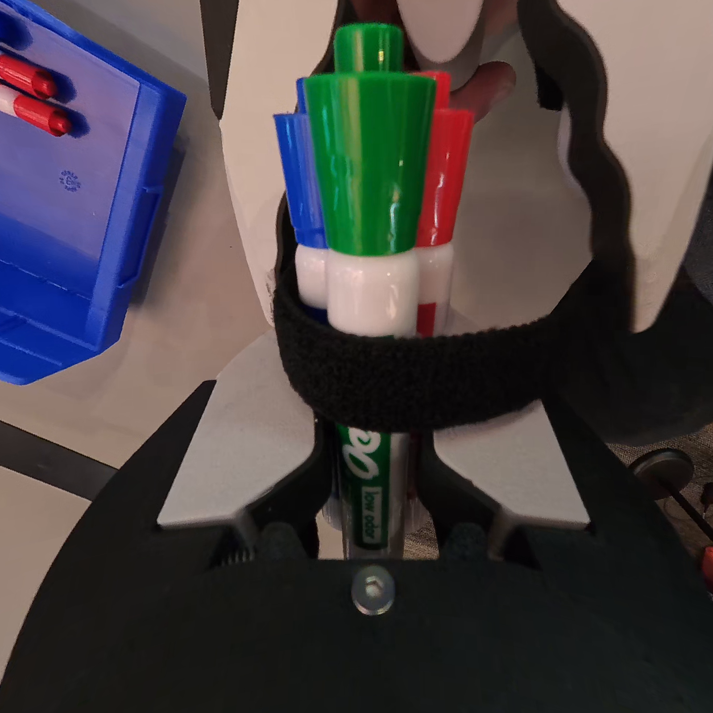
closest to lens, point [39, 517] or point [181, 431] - point [181, 431]
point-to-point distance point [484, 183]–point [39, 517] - 70.0 cm
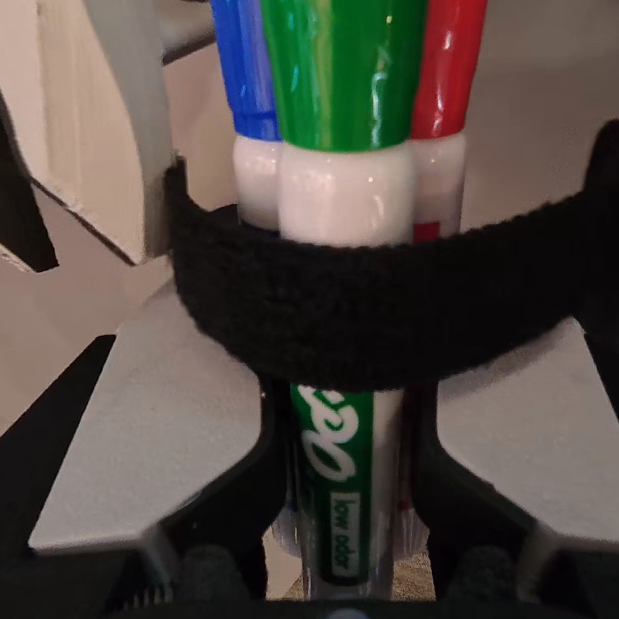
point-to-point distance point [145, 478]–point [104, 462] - 0.7 cm
